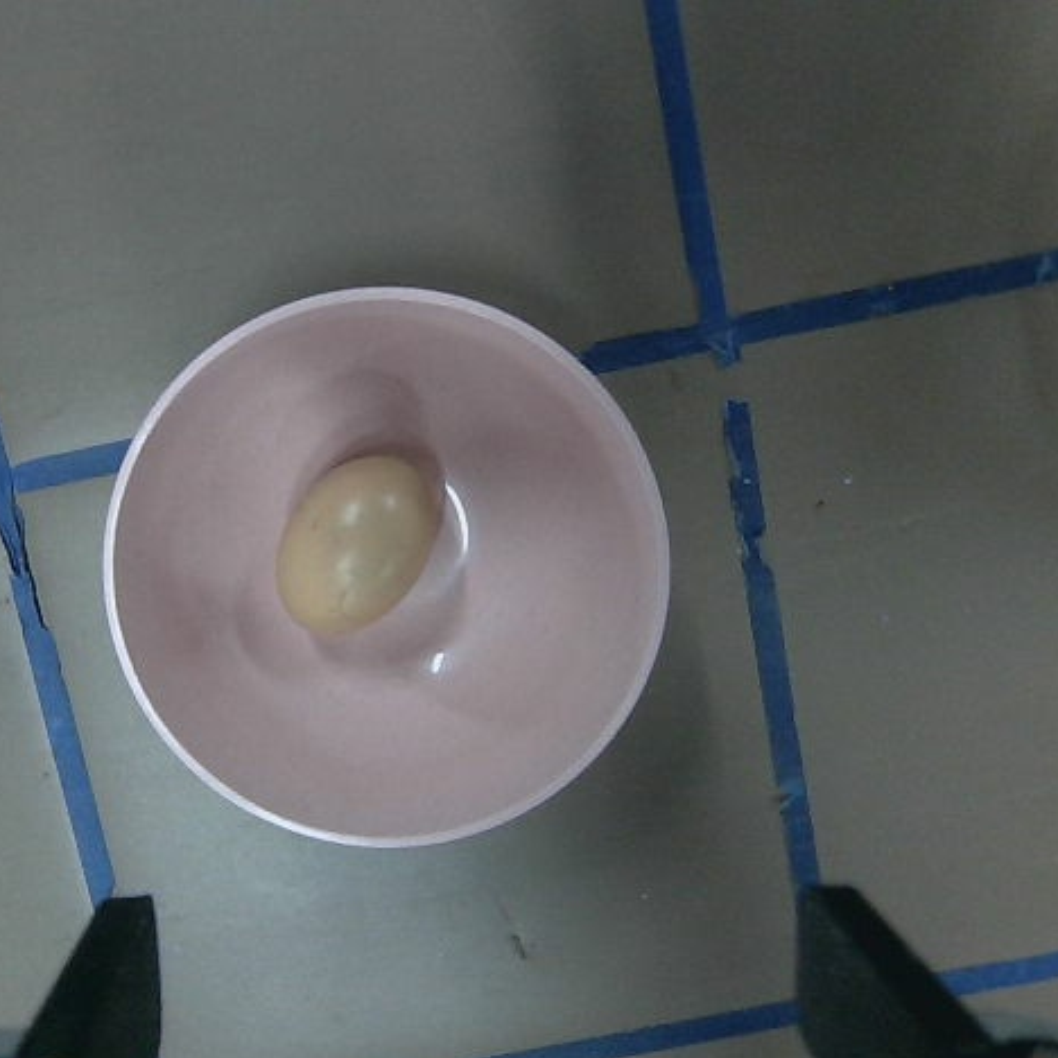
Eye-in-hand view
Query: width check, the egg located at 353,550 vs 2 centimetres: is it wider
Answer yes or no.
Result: Yes
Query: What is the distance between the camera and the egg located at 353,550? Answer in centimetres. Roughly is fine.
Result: Approximately 30 centimetres
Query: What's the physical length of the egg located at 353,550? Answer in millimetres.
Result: Approximately 58 millimetres
